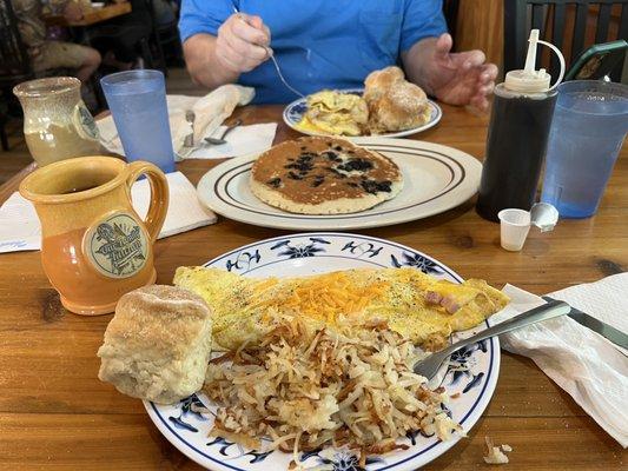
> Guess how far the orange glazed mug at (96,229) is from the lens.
The distance between the lens and the orange glazed mug at (96,229) is 563 mm.
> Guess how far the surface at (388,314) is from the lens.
The distance between the lens and the surface at (388,314) is 564 mm.
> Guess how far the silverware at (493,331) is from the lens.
The distance between the lens and the silverware at (493,331) is 529 mm.
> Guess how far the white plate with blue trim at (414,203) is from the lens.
The distance between the lens and the white plate with blue trim at (414,203) is 718 mm.
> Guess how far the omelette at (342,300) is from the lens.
The distance between the lens and the omelette at (342,300) is 568 mm.
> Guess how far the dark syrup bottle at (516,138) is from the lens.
The distance between the lens and the dark syrup bottle at (516,138) is 651 mm.
